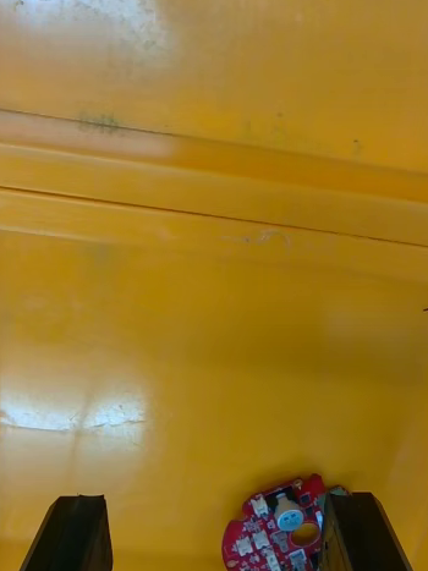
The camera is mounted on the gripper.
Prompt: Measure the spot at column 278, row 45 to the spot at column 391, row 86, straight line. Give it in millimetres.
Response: Approximately 55 mm.

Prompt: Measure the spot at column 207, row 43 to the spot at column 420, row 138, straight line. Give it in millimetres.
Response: Approximately 107 mm.

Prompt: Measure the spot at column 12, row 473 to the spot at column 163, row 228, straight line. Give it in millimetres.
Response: Approximately 208 mm.

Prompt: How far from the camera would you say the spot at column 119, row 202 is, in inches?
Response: Approximately 6.6 in.

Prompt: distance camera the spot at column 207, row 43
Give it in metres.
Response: Approximately 0.207 m.

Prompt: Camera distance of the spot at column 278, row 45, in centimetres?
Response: Approximately 20.7 cm.

